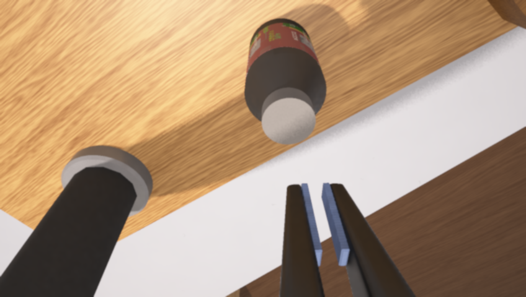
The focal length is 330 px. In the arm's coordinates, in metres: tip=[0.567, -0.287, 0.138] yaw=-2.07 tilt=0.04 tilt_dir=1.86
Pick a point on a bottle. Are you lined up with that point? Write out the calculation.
Bottle: pixel (284, 81)
Going straight down, the gripper lands at: (298, 101)
Gap right in the image ≈ -0.007 m
Gap up in the image ≈ 0.003 m
Image right, in the arm's axes = (cos(yaw), sin(yaw)) = (cos(-2.07), sin(-2.07)) = (-0.479, -0.878)
Image up, in the arm's axes = (-sin(yaw), cos(yaw)) = (0.878, -0.479)
Move = gap right × image right + gap up × image up = -0.007 × (-0.479, -0.878) + 0.003 × (0.878, -0.479) = (0.006, 0.005) m
New position = tip + move = (0.567, -0.287) + (0.006, 0.005) = (0.573, -0.282) m
Length of the move = √(0.006² + 0.005²) = 0.008 m
Lined up (within 0.02 m)? 0.008 < 0.02, so yes
